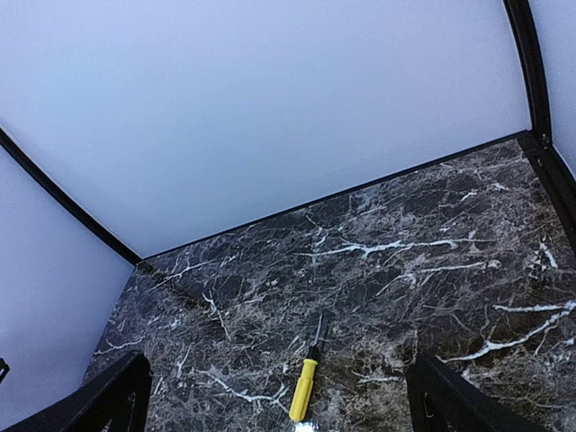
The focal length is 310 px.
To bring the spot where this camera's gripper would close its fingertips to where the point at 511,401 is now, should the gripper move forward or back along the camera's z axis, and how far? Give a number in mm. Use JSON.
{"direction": "forward", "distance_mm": 105}

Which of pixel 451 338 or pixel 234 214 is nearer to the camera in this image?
pixel 451 338

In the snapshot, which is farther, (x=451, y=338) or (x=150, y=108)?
(x=150, y=108)

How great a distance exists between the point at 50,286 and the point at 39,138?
446 mm

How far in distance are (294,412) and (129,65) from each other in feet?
2.075

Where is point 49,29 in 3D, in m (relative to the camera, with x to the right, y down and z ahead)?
(-0.484, -0.395, 0.441)

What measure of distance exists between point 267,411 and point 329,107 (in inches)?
18.54

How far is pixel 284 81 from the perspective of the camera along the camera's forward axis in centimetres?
47.2

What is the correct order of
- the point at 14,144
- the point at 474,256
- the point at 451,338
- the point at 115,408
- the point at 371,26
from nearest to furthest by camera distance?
1. the point at 115,408
2. the point at 451,338
3. the point at 474,256
4. the point at 371,26
5. the point at 14,144

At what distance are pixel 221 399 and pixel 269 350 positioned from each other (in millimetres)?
110

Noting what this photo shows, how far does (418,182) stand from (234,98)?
347mm

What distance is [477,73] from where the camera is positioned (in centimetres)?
37.5

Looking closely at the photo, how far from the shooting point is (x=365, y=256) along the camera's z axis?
44.3 cm

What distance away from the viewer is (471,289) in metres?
0.307

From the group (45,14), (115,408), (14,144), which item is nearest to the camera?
(115,408)

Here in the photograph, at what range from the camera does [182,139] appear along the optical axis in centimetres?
60.4

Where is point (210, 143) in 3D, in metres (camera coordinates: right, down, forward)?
(-0.139, -0.146, 0.598)

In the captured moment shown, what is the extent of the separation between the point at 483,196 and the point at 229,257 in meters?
0.504

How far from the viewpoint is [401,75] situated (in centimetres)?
41.7

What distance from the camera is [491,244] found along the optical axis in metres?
0.323

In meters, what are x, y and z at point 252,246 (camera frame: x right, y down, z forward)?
(-0.056, 0.061, 0.637)

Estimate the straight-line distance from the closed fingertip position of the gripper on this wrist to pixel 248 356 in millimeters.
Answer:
386

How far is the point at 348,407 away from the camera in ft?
0.989

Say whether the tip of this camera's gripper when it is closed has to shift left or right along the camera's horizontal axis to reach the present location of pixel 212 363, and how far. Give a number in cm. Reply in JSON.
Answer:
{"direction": "left", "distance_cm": 11.3}

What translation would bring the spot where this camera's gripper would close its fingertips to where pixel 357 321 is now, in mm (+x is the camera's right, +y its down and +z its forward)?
(101, 84, 283)

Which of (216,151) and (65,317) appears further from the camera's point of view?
(65,317)

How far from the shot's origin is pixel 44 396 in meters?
0.602
